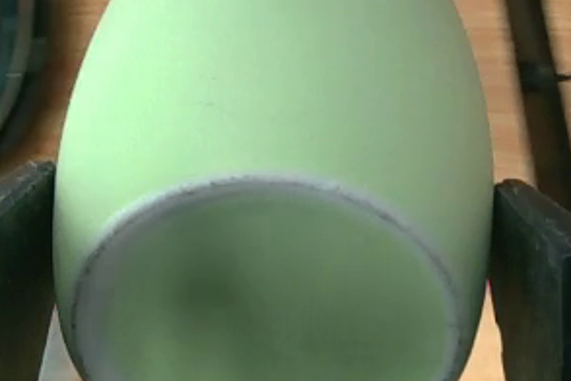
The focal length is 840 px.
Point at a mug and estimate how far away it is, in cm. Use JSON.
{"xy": [272, 183], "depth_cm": 10.2}
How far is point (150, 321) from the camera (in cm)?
11.4
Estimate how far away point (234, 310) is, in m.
0.113
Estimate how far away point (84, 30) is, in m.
0.548
